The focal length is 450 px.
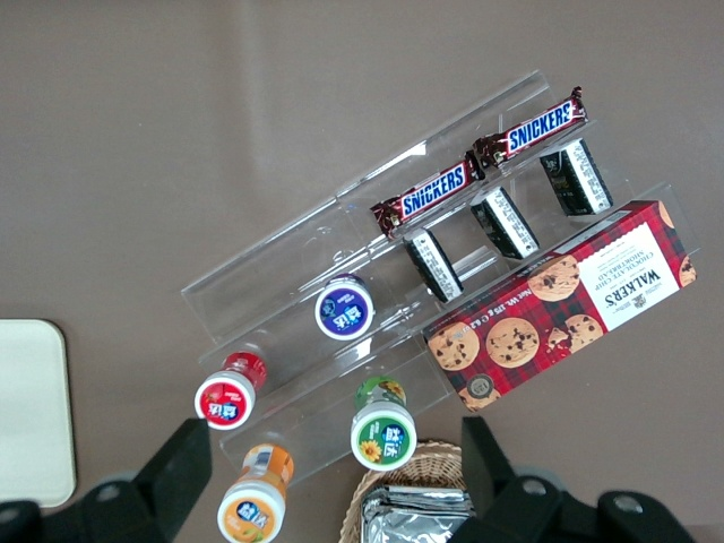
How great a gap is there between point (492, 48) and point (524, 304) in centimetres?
32.5

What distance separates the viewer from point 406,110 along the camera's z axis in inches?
21.71

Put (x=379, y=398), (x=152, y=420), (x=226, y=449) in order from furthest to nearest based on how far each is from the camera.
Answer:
(x=152, y=420) > (x=226, y=449) > (x=379, y=398)

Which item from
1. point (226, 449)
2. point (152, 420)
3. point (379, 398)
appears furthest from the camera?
point (152, 420)

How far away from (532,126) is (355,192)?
0.712ft

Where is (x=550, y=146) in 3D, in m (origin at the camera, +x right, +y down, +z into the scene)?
(0.176, -0.118, 0.438)

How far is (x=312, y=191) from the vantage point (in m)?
0.56

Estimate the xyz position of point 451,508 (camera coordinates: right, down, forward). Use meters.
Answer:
(0.101, 0.293, 0.549)

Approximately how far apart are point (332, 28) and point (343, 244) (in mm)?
258

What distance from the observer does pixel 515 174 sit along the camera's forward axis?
492 mm

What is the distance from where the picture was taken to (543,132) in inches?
17.29

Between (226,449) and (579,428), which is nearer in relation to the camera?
(226,449)

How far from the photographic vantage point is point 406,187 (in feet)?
1.83

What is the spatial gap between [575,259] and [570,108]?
0.490ft

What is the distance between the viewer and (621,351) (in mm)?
590

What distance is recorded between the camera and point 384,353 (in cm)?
51.4

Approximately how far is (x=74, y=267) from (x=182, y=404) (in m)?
0.22

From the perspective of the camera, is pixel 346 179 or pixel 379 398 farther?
pixel 346 179

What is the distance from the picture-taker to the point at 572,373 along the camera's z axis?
592 mm

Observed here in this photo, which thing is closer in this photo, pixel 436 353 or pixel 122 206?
pixel 436 353

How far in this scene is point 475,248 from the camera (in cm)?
57.5

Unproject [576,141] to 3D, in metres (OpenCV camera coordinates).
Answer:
(0.187, -0.114, 0.407)

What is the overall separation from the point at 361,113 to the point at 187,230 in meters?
0.26
